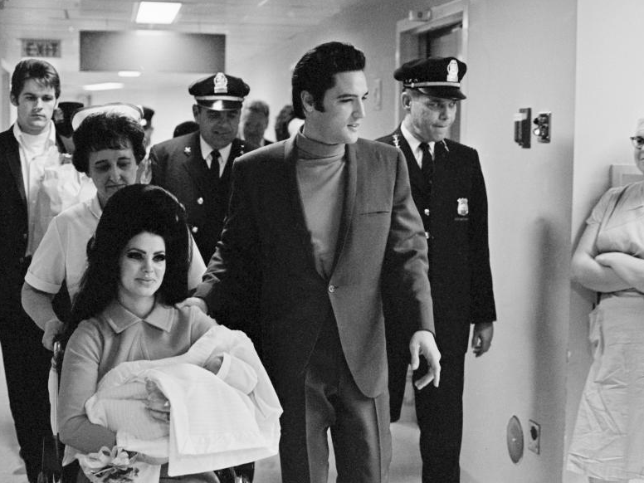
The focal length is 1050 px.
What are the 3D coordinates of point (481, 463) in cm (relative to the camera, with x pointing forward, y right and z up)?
(474, 72, -101)

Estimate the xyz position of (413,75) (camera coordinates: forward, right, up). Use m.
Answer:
(3.87, 0.34, 0.61)

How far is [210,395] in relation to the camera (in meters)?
2.37

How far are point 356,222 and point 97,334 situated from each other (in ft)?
2.58

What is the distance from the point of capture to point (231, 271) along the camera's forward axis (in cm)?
304

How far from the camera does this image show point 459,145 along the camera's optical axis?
13.0 ft

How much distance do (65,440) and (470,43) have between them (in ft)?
10.1

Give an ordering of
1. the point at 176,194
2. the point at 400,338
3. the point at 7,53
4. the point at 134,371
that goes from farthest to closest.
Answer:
the point at 7,53 → the point at 176,194 → the point at 400,338 → the point at 134,371

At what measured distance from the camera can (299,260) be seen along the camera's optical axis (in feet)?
9.65

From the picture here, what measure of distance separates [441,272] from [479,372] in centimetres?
110

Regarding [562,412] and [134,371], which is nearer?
[134,371]

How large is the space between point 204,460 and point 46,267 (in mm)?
980

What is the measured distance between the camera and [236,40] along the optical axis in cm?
976

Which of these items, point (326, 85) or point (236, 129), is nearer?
point (326, 85)

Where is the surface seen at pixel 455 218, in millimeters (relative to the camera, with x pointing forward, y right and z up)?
(3892, 494, 85)

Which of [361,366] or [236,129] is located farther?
[236,129]

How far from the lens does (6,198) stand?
4035 millimetres

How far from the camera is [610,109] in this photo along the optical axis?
3791mm

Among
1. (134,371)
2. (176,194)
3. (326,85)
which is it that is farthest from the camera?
(176,194)

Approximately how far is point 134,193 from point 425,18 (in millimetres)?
3092

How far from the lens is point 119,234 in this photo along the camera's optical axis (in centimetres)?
261

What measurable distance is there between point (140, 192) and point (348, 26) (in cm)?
488

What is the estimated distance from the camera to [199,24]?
28.0 feet
